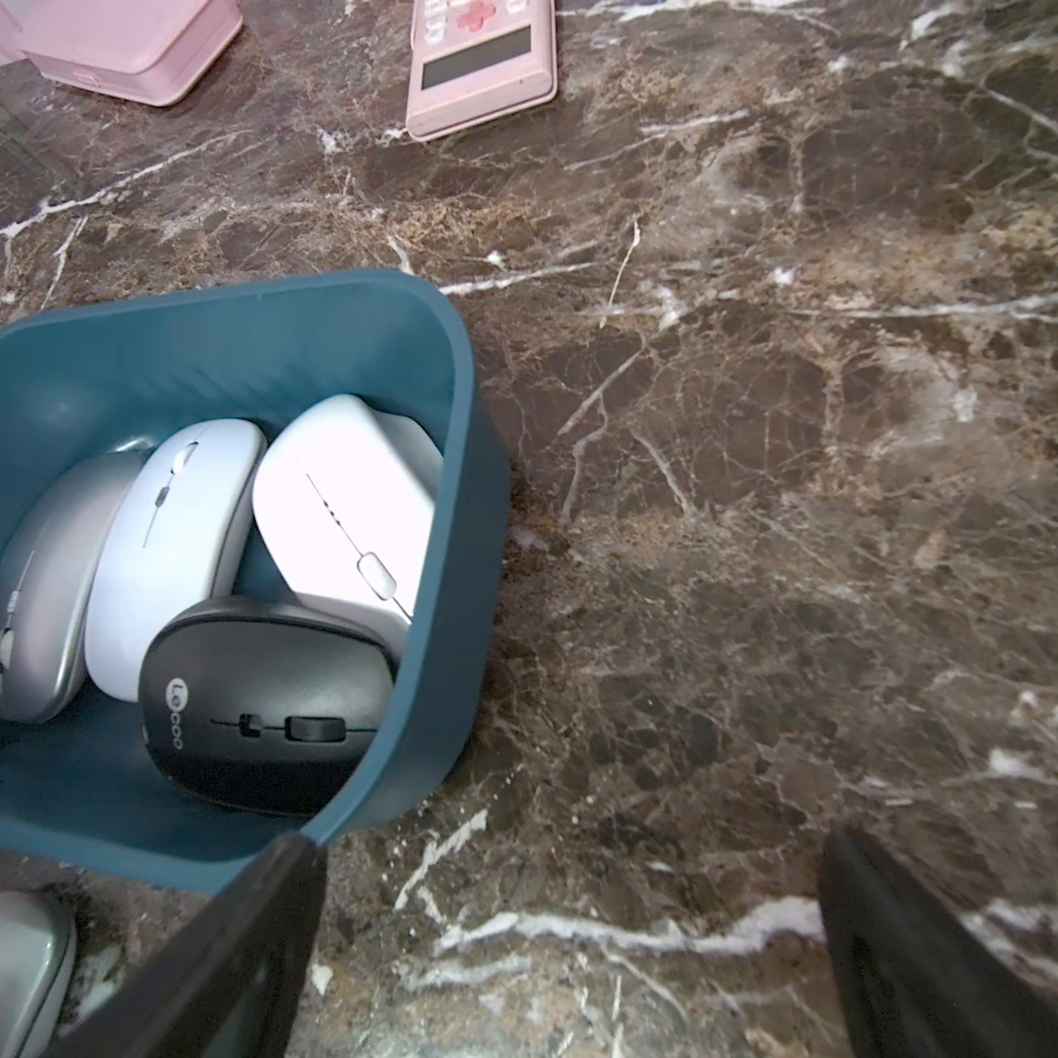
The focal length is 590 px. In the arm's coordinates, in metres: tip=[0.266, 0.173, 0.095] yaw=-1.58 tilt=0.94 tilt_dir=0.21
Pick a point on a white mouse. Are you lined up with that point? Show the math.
White mouse: pixel (182, 519)
Going straight down, the gripper lands at: (649, 855)
Error right in the picture ≈ -0.168 m
Error up in the picture ≈ 0.105 m
Picture right, in the arm's axes = (cos(yaw), sin(yaw)) = (cos(-1.58), sin(-1.58)) = (-0.009, -1.000)
Picture up, in the arm's axes = (-sin(yaw), cos(yaw)) = (1.000, -0.009)
Move = error right × picture right + error up × picture up = -0.168 × (-0.009, -1.000) + 0.105 × (1.000, -0.009) = (0.107, 0.167) m
New position = tip + move = (0.266, 0.173) + (0.107, 0.167) = (0.373, 0.340) m
Distance to move = √(0.107² + 0.167²) = 0.198 m
Lined up (within 0.02 m)? 0.198 ≥ 0.02, so no
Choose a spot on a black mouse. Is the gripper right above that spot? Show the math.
Black mouse: pixel (264, 681)
Going straight down, the gripper lands at: (649, 855)
Error right in the picture ≈ -0.103 m
Error up in the picture ≈ 0.042 m
Picture right, in the arm's axes = (cos(yaw), sin(yaw)) = (cos(-1.58), sin(-1.58)) = (-0.009, -1.000)
Picture up, in the arm's axes = (-sin(yaw), cos(yaw)) = (1.000, -0.009)
Move = error right × picture right + error up × picture up = -0.103 × (-0.009, -1.000) + 0.042 × (1.000, -0.009) = (0.043, 0.103) m
New position = tip + move = (0.266, 0.173) + (0.043, 0.103) = (0.309, 0.276) m
Distance to move = √(0.043² + 0.103²) = 0.112 m
Lined up (within 0.02 m)? 0.112 ≥ 0.02, so no
